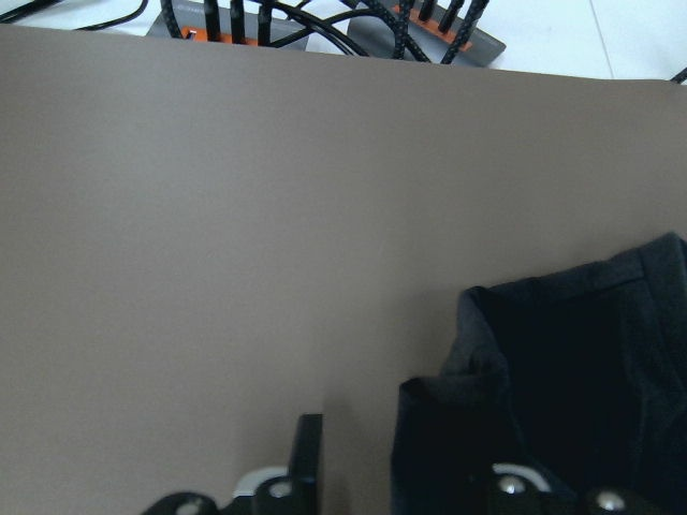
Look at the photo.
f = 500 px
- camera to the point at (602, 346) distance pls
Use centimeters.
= 20.8
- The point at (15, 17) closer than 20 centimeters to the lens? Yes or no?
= no
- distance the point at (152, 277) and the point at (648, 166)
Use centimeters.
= 24.7
